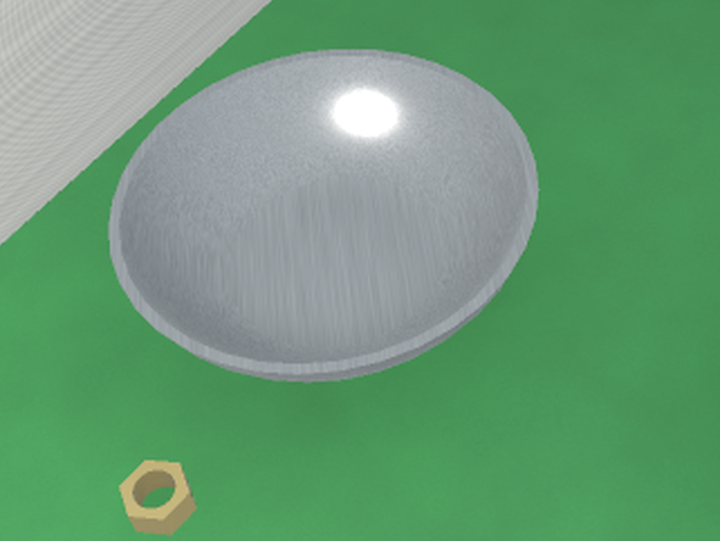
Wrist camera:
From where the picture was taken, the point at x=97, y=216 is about 39.1 centimeters away.
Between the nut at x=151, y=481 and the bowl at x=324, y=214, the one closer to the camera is the nut.
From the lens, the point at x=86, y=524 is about 32.4 centimeters away.
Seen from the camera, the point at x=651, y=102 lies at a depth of 39.3 centimeters.
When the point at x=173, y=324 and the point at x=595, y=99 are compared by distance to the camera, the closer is the point at x=173, y=324.
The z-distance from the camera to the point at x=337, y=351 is 34.1 centimeters.
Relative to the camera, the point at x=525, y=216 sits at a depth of 32.9 centimeters.
